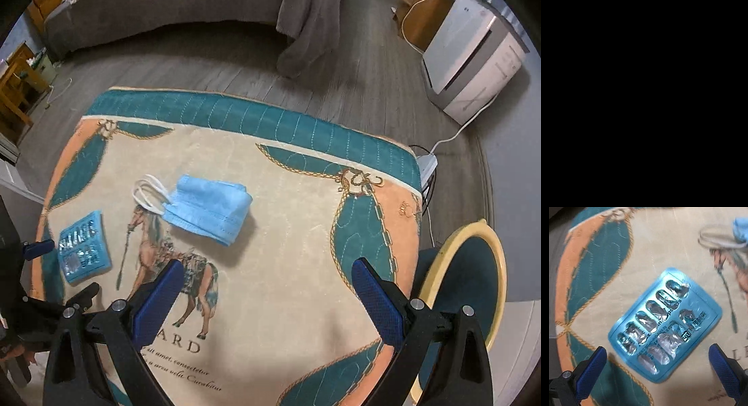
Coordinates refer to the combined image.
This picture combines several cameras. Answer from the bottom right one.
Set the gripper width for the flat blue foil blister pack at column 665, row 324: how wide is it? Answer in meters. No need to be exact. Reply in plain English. A grasp on the flat blue foil blister pack at column 665, row 324 requires a jaw opening of about 0.07 meters.
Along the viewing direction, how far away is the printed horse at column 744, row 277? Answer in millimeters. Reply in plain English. In this image, the depth of the printed horse at column 744, row 277 is roughly 119 millimeters.
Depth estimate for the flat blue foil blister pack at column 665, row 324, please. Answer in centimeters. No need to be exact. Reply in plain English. The flat blue foil blister pack at column 665, row 324 appears at a camera distance of 11 centimeters.
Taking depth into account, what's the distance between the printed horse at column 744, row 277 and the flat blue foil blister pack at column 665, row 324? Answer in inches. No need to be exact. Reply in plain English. As the crow flies, the printed horse at column 744, row 277 to the flat blue foil blister pack at column 665, row 324 is 4 inches.
